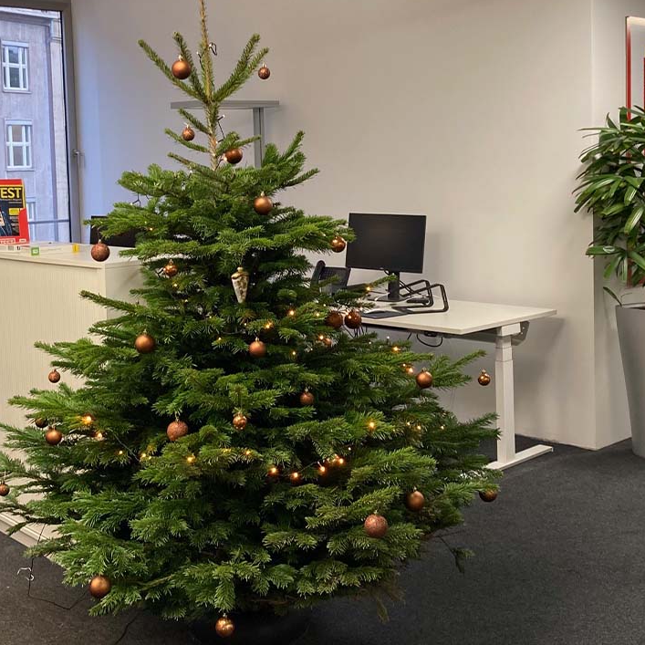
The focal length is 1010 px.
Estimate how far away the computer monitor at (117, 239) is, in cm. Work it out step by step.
Edge pixels: (89, 227), (137, 233)
Physical size ≈ 20.8 cm
Size in pixels = √((137 − 89)² + (233 − 227)²) = 48 px
Depth = focal length × physical size ÷ size in pixels = 1010 × 20.8 ÷ 48 = 437.7 cm
